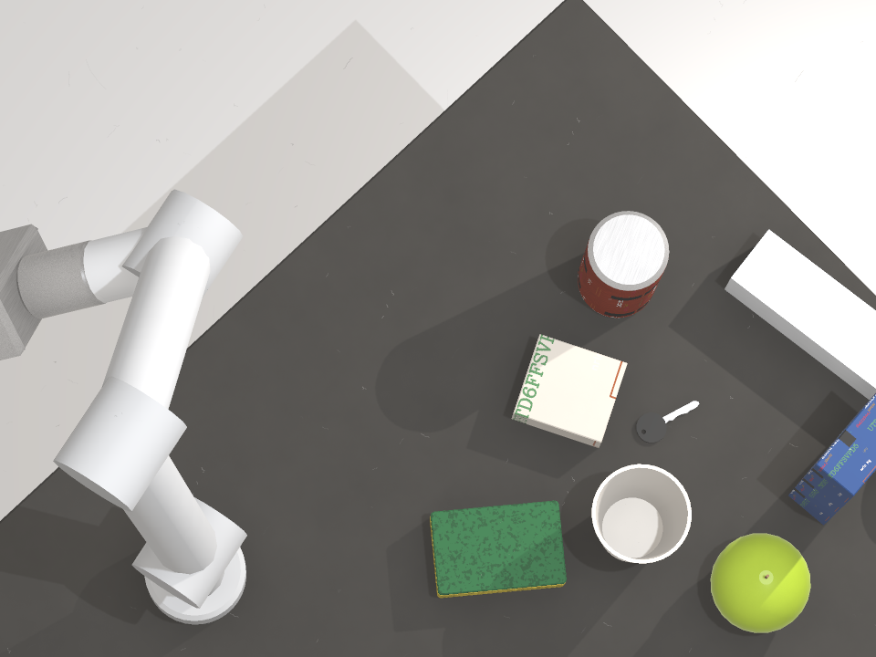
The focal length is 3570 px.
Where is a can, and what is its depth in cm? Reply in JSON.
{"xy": [622, 264], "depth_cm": 288.2}
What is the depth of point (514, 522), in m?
2.935
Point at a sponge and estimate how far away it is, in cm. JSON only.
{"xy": [497, 548], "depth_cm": 293.1}
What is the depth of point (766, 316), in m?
2.986
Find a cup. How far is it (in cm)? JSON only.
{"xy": [641, 514], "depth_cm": 296.3}
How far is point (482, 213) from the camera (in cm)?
301.1
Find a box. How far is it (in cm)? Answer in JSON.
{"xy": [569, 391], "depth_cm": 295.4}
